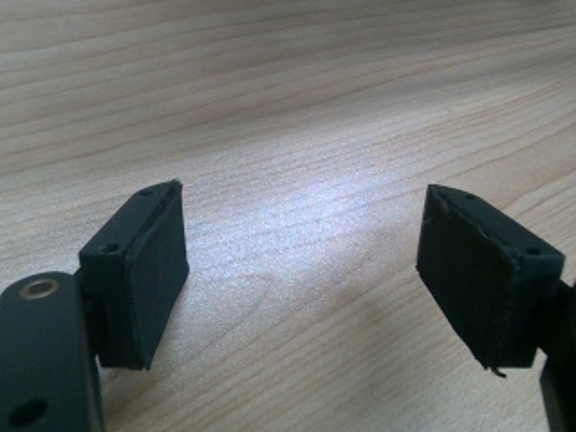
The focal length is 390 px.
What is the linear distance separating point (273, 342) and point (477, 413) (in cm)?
6.0

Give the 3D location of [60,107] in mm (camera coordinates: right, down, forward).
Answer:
(-69, -33, 115)

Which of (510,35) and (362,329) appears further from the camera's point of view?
(510,35)

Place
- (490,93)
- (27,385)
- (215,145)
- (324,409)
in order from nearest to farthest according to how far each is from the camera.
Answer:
(27,385)
(324,409)
(215,145)
(490,93)

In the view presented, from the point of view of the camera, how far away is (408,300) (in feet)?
0.39

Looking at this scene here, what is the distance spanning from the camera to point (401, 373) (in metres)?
0.11

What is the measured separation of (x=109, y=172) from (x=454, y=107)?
138 mm

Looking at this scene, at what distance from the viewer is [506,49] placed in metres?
0.20

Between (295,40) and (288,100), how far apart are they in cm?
3.4

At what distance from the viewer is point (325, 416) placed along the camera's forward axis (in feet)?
0.32

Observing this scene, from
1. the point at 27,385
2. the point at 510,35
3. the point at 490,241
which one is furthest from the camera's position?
the point at 510,35

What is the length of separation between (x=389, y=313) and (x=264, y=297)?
1.45 inches

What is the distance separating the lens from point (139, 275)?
0.07 metres

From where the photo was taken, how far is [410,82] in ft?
0.55

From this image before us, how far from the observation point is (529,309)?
2.89 inches

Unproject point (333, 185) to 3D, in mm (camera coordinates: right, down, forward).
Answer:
(15, -10, 130)

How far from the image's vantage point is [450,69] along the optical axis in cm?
17.8

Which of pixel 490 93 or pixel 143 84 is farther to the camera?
pixel 490 93

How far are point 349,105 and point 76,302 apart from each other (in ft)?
0.39

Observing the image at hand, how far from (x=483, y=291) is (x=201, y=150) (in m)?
0.09

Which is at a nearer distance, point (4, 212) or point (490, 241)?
point (490, 241)

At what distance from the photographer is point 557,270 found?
7.1 centimetres

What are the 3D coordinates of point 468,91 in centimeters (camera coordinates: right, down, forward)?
(8.0, -5.5, 17.5)
